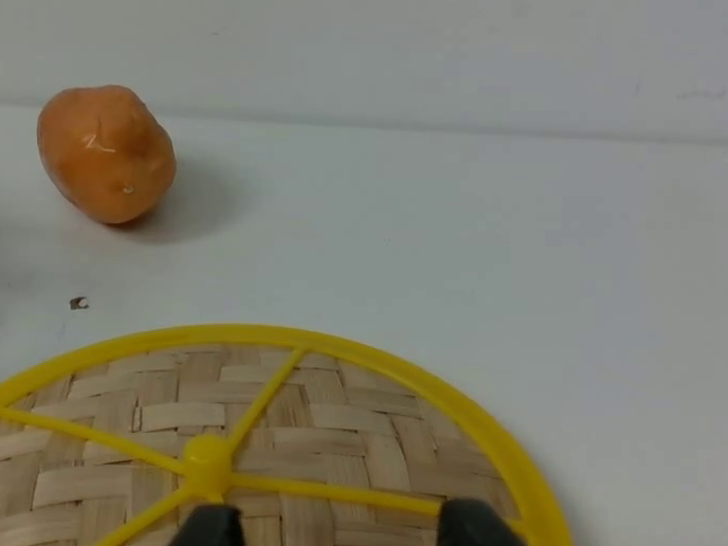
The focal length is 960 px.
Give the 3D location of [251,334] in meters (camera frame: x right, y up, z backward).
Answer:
(-0.046, -0.025, -0.385)

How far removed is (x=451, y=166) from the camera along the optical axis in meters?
0.557

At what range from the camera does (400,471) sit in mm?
307

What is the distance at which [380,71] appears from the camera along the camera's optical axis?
0.584 metres

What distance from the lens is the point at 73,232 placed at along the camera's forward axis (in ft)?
1.564

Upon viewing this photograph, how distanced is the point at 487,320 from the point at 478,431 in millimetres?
95

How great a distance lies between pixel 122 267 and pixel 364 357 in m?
0.143

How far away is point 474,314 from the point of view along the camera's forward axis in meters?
0.430

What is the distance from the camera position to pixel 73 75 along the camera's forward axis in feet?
1.973

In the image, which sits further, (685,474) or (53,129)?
(53,129)

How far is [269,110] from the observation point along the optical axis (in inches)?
23.80

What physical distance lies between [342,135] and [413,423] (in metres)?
0.289

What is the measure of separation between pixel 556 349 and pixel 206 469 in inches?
7.06

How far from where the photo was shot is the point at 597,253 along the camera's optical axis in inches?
18.93

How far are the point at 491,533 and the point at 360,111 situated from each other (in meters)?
0.512

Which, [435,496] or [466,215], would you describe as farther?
[466,215]

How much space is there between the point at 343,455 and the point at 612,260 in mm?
220

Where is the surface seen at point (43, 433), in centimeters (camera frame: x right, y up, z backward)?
(-10.7, -5.4, -31.5)

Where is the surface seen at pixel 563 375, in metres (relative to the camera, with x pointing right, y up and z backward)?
(0.082, -0.042, -0.397)

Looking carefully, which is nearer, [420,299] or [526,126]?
[420,299]

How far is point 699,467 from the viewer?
35.4 cm

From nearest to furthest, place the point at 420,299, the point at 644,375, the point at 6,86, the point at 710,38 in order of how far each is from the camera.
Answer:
the point at 644,375, the point at 420,299, the point at 710,38, the point at 6,86

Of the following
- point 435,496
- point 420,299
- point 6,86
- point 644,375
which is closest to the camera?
point 435,496
